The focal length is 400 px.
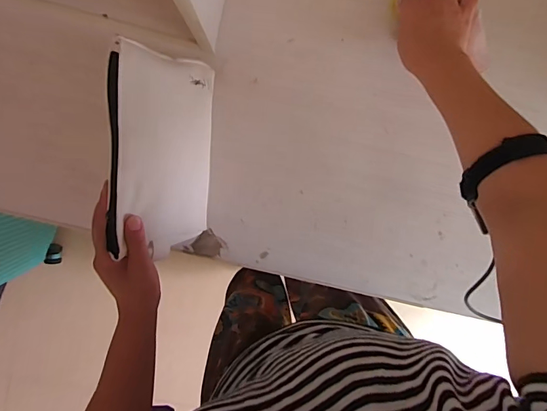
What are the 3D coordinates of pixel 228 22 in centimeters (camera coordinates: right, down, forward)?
(-6.0, -24.6, 53.3)

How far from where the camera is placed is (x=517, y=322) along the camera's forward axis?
28.9 cm

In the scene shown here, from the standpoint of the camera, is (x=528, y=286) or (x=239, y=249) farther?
(x=239, y=249)

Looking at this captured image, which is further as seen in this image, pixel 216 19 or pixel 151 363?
pixel 216 19

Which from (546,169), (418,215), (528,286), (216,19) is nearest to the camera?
(528,286)

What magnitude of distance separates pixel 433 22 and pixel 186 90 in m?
0.302

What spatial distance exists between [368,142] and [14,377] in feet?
5.204

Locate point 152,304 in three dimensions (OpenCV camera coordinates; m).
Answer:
(-0.148, 0.121, 0.485)

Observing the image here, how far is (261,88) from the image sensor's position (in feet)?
1.808

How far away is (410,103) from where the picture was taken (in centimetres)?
55.8

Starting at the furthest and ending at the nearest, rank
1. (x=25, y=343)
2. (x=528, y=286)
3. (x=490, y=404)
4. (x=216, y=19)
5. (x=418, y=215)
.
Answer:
1. (x=25, y=343)
2. (x=418, y=215)
3. (x=216, y=19)
4. (x=528, y=286)
5. (x=490, y=404)

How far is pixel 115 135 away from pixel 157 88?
0.223ft

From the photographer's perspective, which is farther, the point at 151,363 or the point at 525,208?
the point at 151,363

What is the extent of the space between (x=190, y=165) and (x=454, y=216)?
383mm

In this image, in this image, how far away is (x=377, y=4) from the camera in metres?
0.538

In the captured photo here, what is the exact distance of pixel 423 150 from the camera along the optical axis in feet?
1.873

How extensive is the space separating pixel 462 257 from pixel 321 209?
0.221 m

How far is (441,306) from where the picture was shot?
60.4 centimetres

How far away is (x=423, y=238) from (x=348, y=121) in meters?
0.207

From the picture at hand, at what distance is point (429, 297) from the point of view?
1.995ft

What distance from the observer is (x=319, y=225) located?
23.15 inches

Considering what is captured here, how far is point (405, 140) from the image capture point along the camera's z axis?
572mm

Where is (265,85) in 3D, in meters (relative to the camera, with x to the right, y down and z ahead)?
(-0.011, -0.167, 0.551)
